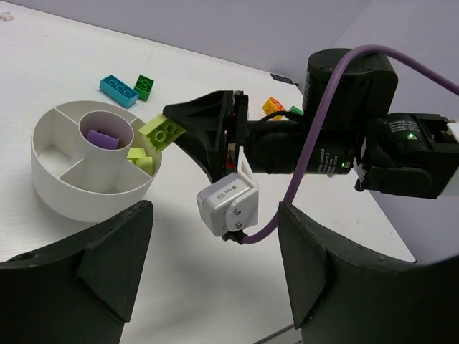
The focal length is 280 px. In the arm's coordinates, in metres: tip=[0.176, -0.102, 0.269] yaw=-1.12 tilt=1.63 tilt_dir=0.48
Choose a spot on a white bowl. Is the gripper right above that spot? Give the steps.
White bowl: pixel (67, 171)
Going straight down, the gripper lands at: (107, 325)
Offset right in the picture ≈ -0.097 m
Offset up in the picture ≈ 0.119 m
Picture right, in the arm's axes = (cos(yaw), sin(yaw)) = (cos(-1.12), sin(-1.12)) = (0.436, -0.900)
Picture up, in the arm's axes = (-sin(yaw), cos(yaw)) = (0.900, 0.436)
Move = offset right · picture right + offset up · picture up = -0.097 · (0.436, -0.900) + 0.119 · (0.900, 0.436) = (0.065, 0.139) m
New position = tip + move = (0.176, -0.102) + (0.065, 0.139) = (0.241, 0.037) m
Length of the move = √(0.065² + 0.139²) = 0.153 m
Lined up (within 0.02 m)? 0.153 ≥ 0.02, so no
